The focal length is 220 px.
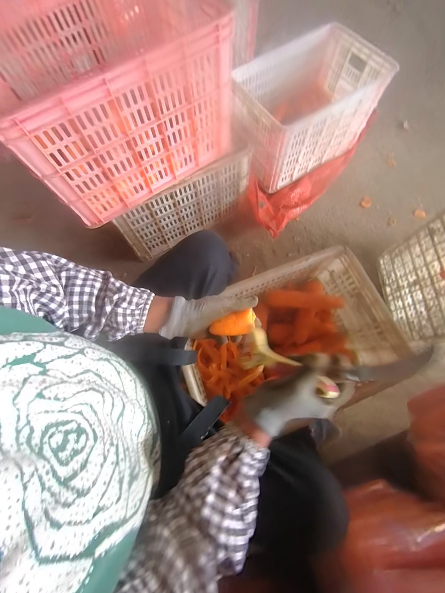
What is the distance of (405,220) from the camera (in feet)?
2.816

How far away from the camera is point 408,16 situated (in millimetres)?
1166

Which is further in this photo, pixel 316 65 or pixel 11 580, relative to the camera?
pixel 316 65

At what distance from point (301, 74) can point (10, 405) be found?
1269 millimetres

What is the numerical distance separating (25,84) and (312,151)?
2.827 feet

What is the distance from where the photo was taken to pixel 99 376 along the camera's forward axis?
0.256 meters

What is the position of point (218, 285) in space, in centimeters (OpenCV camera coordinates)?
(-0.9, -2.2, 44.2)

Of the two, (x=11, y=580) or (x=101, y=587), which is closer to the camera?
(x=11, y=580)

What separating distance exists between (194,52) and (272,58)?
61.3cm

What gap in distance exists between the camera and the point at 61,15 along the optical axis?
48.1 centimetres

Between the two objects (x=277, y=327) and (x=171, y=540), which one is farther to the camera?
(x=277, y=327)

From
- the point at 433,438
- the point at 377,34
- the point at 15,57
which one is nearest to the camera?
the point at 433,438

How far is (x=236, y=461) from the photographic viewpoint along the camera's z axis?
0.849ft

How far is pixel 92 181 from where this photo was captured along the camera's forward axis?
1.625 ft

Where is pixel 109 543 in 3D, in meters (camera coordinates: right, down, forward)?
(-0.087, 0.190, 0.172)

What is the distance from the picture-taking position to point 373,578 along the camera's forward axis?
0.972ft

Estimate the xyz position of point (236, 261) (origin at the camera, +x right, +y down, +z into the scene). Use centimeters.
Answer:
(5.1, -12.9, 82.3)

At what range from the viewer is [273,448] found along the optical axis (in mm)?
383

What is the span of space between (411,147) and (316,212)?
517 mm

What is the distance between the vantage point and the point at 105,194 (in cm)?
53.9

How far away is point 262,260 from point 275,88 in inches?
27.00

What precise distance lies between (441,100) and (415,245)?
2.994 ft

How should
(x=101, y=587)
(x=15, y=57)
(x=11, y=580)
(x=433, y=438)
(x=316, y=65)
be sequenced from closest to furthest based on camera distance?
(x=11, y=580)
(x=101, y=587)
(x=433, y=438)
(x=15, y=57)
(x=316, y=65)
